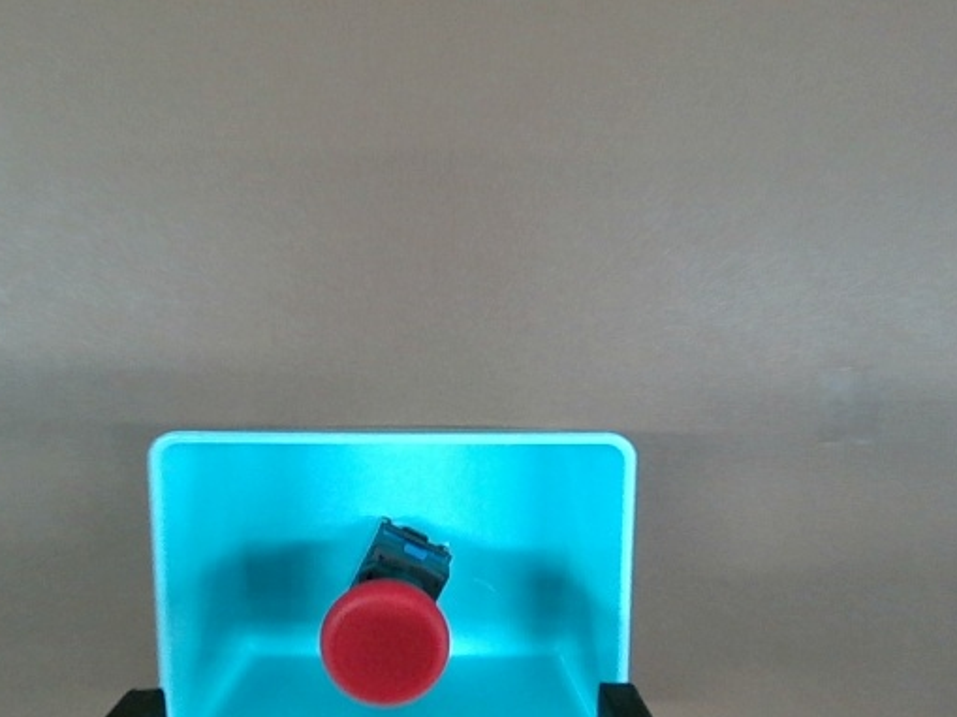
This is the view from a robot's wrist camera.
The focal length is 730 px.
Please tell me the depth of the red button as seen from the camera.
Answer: 0.211m
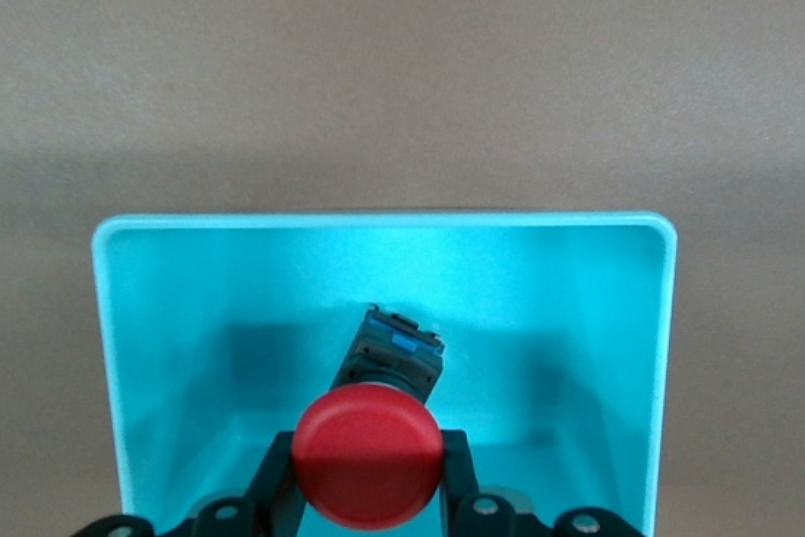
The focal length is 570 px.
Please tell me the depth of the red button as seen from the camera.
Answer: 0.140m
